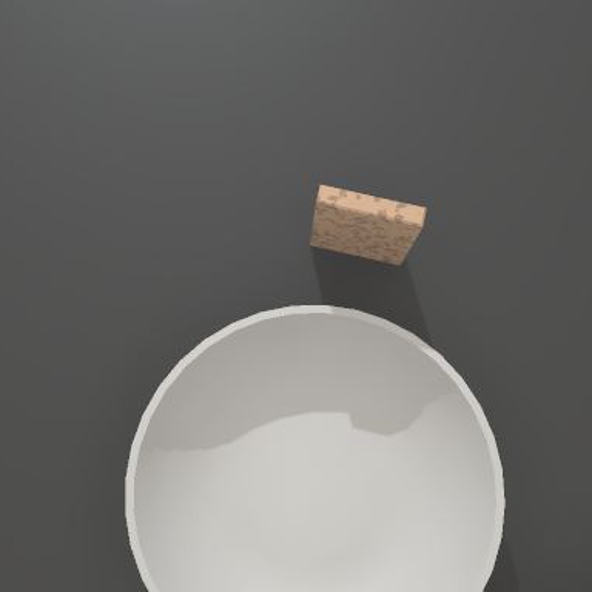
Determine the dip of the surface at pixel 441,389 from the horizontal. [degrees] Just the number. 54
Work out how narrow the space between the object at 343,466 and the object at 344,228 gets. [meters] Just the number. 0.028
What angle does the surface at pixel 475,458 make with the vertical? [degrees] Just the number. 36
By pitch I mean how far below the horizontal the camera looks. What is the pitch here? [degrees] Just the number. 78
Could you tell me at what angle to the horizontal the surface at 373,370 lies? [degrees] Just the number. 40
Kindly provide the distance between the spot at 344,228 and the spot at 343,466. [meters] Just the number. 0.092
